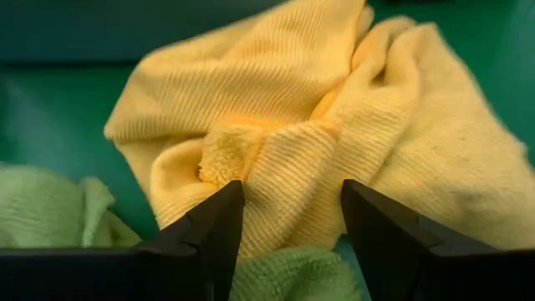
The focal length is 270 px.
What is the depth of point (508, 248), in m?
0.101
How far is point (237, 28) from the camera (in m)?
0.128
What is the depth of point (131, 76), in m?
0.125
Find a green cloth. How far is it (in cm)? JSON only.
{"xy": [56, 216], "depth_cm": 9.5}
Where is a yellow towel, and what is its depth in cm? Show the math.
Location: (296, 101)
Edge pixels: (105, 134), (495, 120)
Span in the image = √((495 - 105)² + (134 - 120)²) = 390 px
Actual span ≈ 18.1 cm
Depth = focal length · actual span / span in the image = 270 · 18.1 / 390 = 12.5 cm
